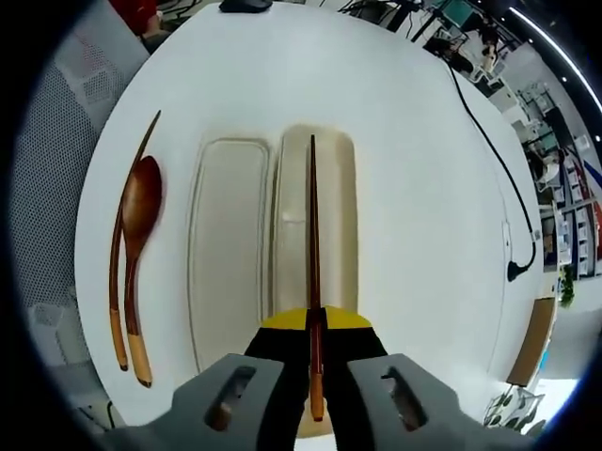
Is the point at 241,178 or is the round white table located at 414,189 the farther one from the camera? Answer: The round white table located at 414,189 is further away.
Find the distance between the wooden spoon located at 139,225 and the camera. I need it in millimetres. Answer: Its depth is about 99 millimetres.
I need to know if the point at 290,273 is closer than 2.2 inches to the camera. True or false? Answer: False
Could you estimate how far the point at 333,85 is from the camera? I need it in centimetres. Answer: The depth is 17.8 centimetres.
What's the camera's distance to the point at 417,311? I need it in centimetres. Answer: That's 15.1 centimetres.
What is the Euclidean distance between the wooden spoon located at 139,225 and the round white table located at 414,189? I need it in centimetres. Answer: Roughly 23.3 centimetres in a straight line.
